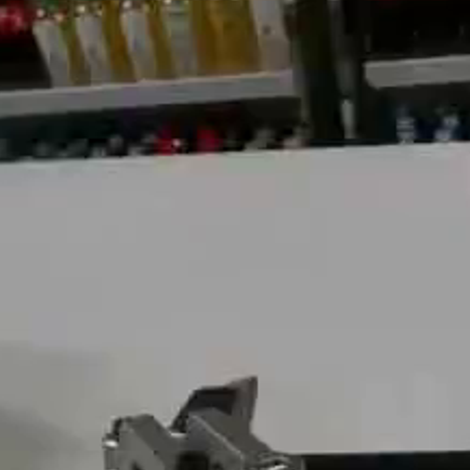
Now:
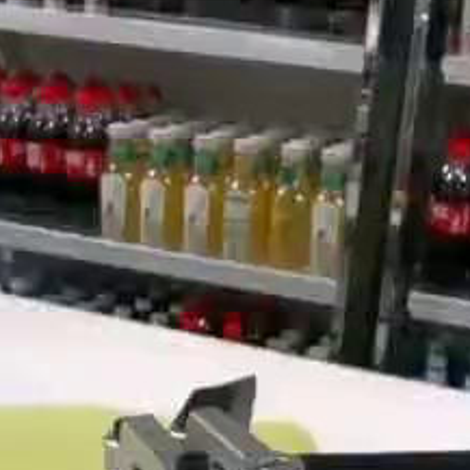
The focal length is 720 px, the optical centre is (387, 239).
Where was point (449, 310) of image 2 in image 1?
[405, 73]
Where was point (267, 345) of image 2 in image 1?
[244, 149]
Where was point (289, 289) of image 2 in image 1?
[249, 90]
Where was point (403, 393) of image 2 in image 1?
[377, 156]
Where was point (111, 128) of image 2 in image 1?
out of view
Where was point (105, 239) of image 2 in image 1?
[57, 87]
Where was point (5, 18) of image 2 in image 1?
out of view
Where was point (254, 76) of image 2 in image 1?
out of view
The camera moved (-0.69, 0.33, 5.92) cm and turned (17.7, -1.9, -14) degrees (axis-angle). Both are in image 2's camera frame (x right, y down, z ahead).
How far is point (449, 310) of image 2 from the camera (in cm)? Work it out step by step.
Match in image 1: (405, 73)
Lens distortion: small
Corrected for the turn = (405, 73) rotated by (-17.7, 1.9, 14) degrees = (440, 308)
Disparity in x = 440 − 449 = -9 px, too small to triangulate
Estimated depth ≈ 107.6 cm
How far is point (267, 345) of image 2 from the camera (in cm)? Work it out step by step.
Match in image 1: (244, 149)
Lens distortion: small
Corrected for the turn = (244, 149) rotated by (-17.7, 1.9, 14) degrees = (267, 342)
Disparity in y = 342 − 345 = -3 px, too small to triangulate
Estimated depth ≈ 123.1 cm
